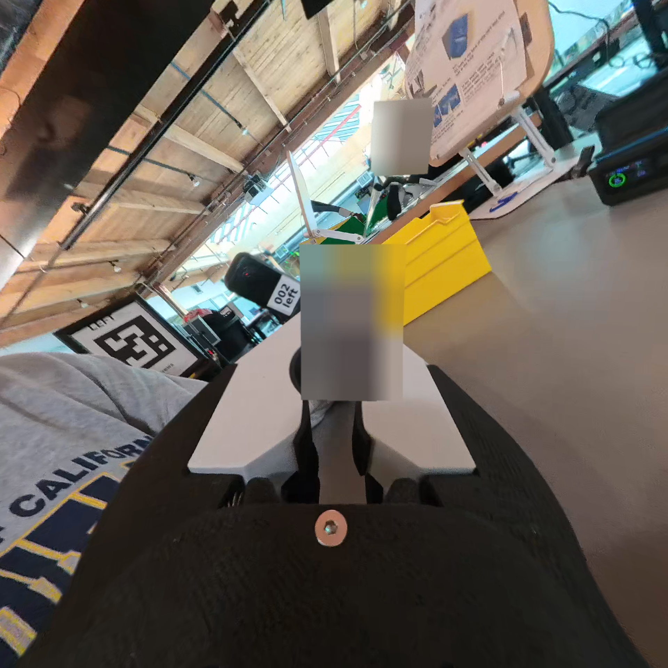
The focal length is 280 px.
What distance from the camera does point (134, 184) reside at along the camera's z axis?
4210mm

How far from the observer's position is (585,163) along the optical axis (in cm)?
45.3

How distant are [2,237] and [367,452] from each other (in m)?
3.73

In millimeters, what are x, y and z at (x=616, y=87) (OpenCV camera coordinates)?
(2710, -2367, 2687)

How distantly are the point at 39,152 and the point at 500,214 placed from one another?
3.09m

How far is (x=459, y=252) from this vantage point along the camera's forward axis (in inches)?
14.47

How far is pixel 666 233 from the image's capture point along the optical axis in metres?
0.23

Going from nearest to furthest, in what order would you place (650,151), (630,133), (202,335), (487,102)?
(650,151)
(630,133)
(487,102)
(202,335)

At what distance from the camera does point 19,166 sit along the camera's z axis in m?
2.09

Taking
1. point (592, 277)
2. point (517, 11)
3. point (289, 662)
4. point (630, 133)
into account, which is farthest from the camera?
point (517, 11)

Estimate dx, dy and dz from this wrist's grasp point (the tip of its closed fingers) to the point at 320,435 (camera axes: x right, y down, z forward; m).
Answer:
(-0.016, 0.134, 0.179)

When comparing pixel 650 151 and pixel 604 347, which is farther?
pixel 650 151

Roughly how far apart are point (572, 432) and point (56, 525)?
0.37 meters

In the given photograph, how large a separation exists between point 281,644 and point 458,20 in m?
0.79

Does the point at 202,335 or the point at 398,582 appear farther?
the point at 202,335

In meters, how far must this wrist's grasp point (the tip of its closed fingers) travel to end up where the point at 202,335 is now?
2.63

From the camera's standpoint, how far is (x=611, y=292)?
0.701ft

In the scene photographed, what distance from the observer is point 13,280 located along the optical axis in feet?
11.89

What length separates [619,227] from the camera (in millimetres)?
273

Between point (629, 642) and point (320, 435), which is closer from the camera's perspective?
point (629, 642)

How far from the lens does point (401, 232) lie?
54.6 centimetres

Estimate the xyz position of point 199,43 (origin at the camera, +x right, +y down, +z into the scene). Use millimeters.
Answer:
(-1446, -3113, 3005)

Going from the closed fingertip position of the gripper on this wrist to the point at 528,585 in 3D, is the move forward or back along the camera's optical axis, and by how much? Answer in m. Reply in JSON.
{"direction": "back", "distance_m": 0.110}

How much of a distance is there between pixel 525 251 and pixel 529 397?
10.22 inches

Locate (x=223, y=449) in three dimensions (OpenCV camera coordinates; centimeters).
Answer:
(-2.7, 2.8, 6.8)

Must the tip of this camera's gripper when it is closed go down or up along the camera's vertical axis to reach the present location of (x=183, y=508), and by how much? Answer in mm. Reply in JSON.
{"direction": "down", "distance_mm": 49}

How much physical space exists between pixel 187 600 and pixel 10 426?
36.5 centimetres
